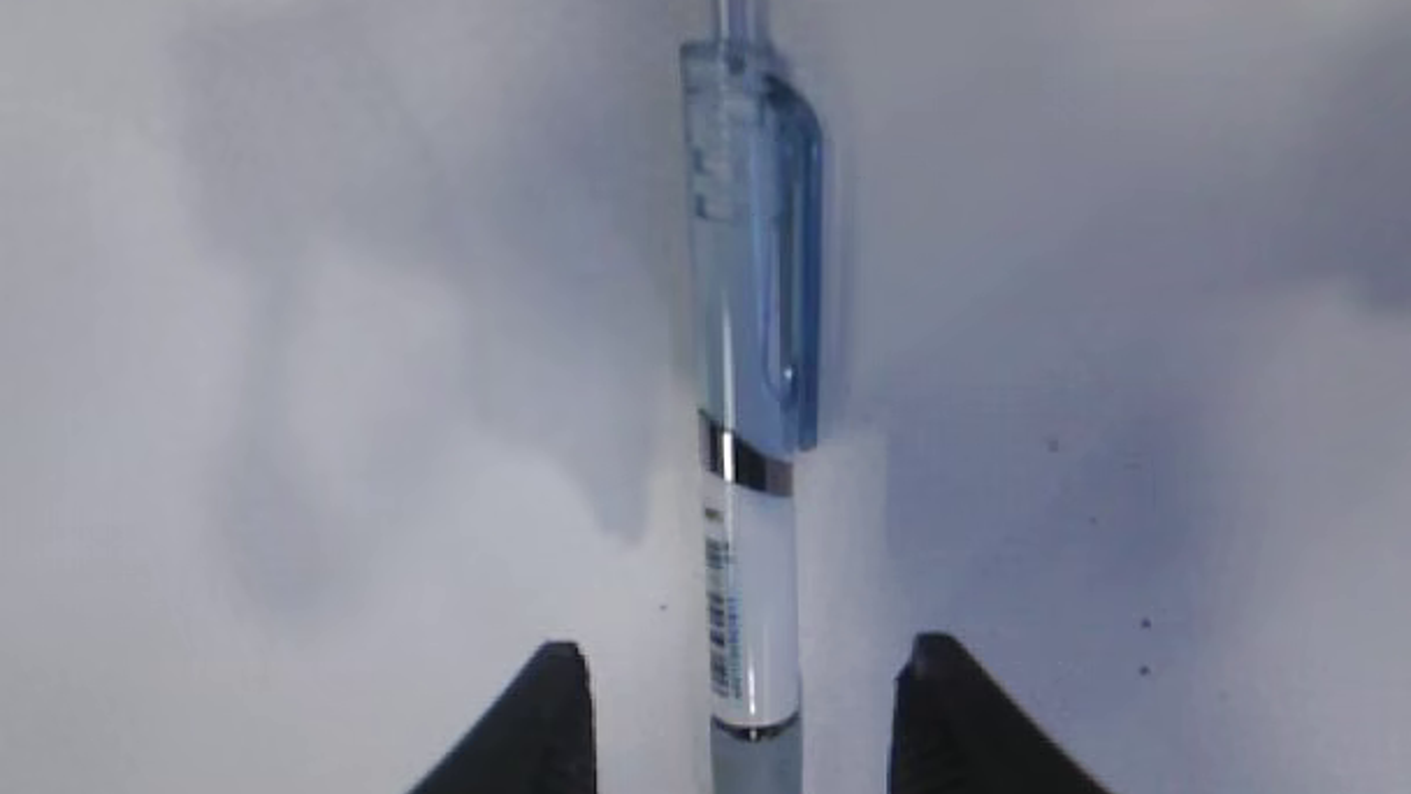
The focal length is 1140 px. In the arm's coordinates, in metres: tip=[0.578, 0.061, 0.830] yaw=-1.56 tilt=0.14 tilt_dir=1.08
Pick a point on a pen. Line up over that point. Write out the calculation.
Pen: at (750, 128)
Spot straight below the gripper: (752, 579)
Error right in the image ≈ -0.001 m
Error up in the image ≈ 0.053 m
Image right, in the arm's axes = (cos(yaw), sin(yaw)) = (cos(-1.56), sin(-1.56)) = (0.011, -1.000)
Image up, in the arm's axes = (-sin(yaw), cos(yaw)) = (1.000, 0.011)
Move = error right * image right + error up * image up = -0.001 * (0.011, -1.000) + 0.053 * (1.000, 0.011) = (0.053, 0.002) m
Target = tip + move = (0.578, 0.061) + (0.053, 0.002) = (0.631, 0.063) m
Length of the move = sqrt(0.053^2 + 0.002^2) = 0.053 m
Lined up before moving (within 0.02 m)? 0.053 >= 0.02, so no
